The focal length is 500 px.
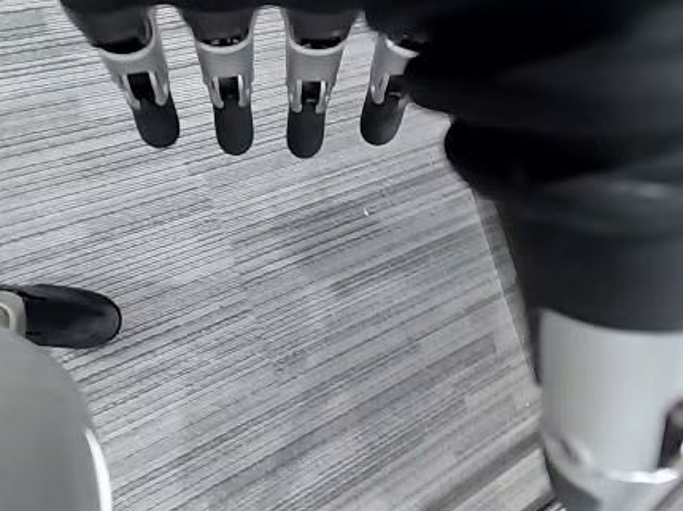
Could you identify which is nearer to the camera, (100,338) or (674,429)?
(674,429)

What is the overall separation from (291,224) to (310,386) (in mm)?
225

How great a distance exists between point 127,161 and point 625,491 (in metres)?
0.611

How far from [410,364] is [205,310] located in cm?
32.7

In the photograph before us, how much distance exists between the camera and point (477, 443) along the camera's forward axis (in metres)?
0.813

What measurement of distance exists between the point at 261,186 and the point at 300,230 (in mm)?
83

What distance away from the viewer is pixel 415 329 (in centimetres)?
77.2

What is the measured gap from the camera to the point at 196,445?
1.969ft

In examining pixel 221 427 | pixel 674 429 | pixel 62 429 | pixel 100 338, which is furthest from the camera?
pixel 221 427

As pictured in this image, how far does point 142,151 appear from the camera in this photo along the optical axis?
596 millimetres

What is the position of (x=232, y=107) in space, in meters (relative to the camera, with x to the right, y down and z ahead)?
(-0.038, -0.052, 0.171)

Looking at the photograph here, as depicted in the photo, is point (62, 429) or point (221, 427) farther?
point (221, 427)

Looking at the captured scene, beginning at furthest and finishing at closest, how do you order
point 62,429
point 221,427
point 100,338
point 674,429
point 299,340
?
point 299,340, point 221,427, point 100,338, point 62,429, point 674,429

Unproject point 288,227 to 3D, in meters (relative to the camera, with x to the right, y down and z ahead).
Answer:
(-0.074, -0.038, 0.681)

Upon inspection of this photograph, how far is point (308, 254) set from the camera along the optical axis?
2.275 ft

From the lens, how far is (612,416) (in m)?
0.067

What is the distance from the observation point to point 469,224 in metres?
0.840

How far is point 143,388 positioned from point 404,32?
1.957 feet

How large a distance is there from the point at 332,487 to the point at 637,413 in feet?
2.264

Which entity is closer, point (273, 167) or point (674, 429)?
point (674, 429)

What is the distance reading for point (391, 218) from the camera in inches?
30.17

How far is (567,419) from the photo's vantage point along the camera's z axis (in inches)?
2.76

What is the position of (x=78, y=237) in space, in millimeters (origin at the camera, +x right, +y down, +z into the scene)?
(-304, -21, 554)
